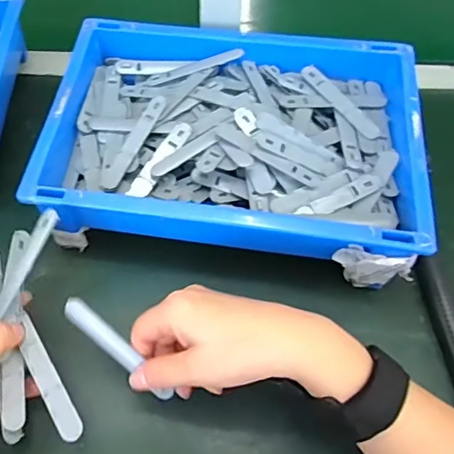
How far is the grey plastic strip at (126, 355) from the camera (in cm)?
36.6
